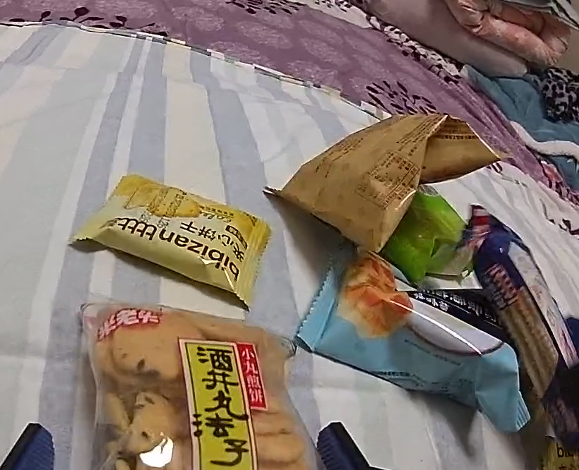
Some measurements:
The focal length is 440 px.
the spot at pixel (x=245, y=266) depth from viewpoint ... 17.5 cm.
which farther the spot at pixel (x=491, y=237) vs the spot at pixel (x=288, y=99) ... The spot at pixel (x=288, y=99).
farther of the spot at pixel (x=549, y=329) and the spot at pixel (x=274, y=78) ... The spot at pixel (x=274, y=78).
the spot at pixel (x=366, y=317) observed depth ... 16.5 cm.
